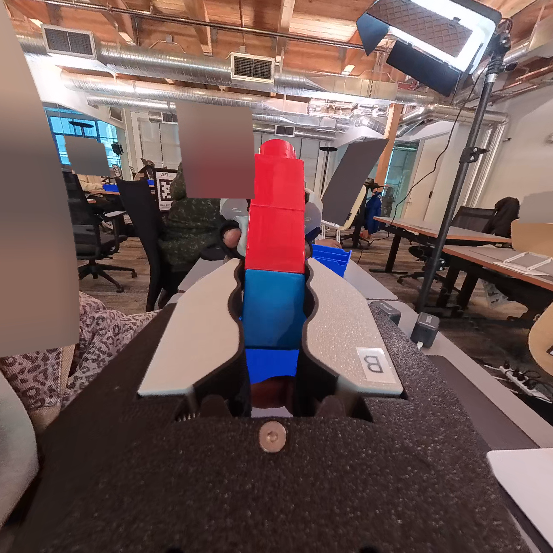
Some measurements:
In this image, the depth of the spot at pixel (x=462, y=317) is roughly 2.225 m.
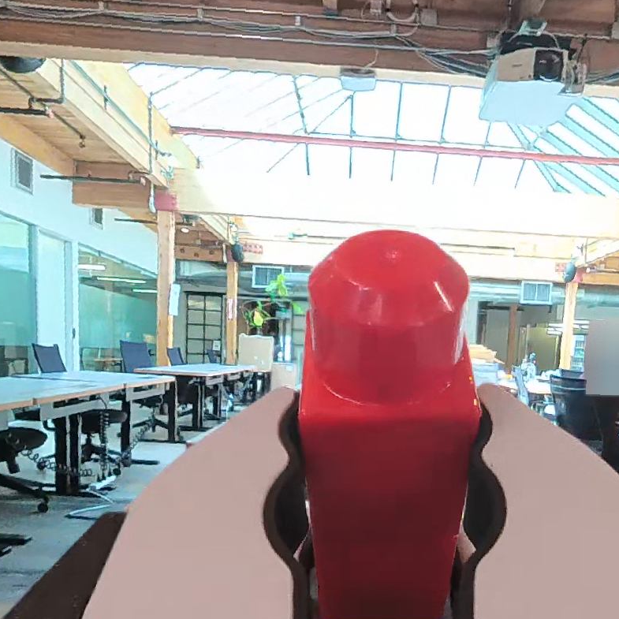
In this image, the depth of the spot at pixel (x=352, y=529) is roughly 0.123 m.
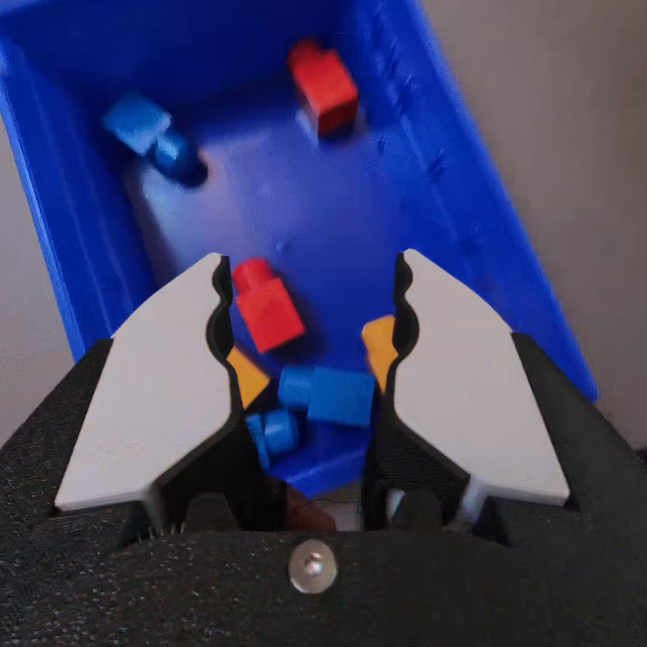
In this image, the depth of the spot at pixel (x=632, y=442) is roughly 0.294 m.
